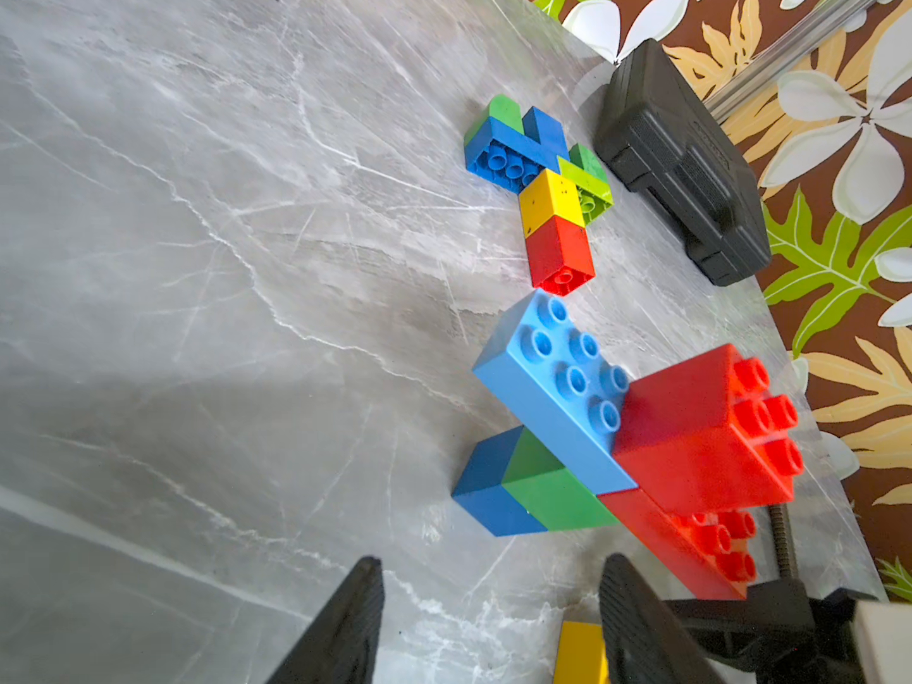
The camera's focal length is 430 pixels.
Prompt: Relative to the hand, does the blue brick at (542, 367) fall on the left or right? Answer in JSON.
Response: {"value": "right"}

Prompt: Report the blue brick at (542, 367)'s offset above or below the gripper's aim line in the end effector's frame. (in m) Answer in JSON. Use signs: + is down.
Response: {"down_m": -0.022}

Prompt: How should I move — left/right, up/down — so the gripper aims at the black case at (665, 148)? (in m) Answer in JSON. Positive means left and down.
Response: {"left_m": -0.169, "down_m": -0.058}

Prompt: would 0.03 m of forward travel leave the gripper short of the blue brick at (542, 367)
Answer in JSON.
Response: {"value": true}

Prompt: Quick check: fingertips to the black case at (665, 148), along the approach axis, how far? (in m) Answer in JSON.
Response: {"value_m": 0.384}

